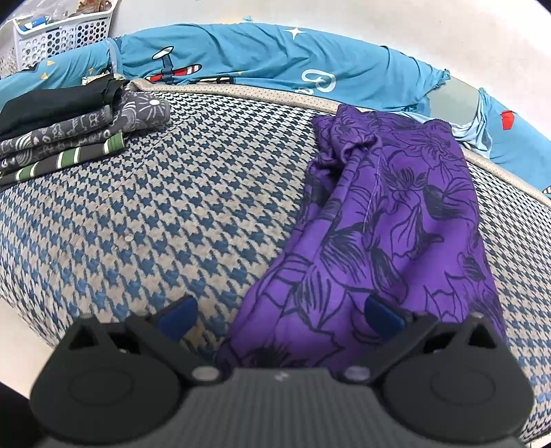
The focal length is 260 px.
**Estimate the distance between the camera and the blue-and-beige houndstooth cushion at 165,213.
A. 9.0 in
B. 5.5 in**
A. 9.0 in

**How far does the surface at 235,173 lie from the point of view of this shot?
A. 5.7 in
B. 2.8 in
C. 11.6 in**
C. 11.6 in

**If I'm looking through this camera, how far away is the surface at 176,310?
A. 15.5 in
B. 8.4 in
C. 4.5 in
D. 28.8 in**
C. 4.5 in

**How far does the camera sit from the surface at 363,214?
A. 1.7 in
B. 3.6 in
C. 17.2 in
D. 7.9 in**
D. 7.9 in

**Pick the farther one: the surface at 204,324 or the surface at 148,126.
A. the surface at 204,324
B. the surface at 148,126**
B. the surface at 148,126

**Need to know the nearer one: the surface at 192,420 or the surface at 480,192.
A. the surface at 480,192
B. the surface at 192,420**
B. the surface at 192,420

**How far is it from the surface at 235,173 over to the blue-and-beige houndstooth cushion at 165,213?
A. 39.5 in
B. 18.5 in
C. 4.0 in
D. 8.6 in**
C. 4.0 in

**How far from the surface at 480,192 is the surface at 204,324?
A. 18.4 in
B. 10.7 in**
A. 18.4 in

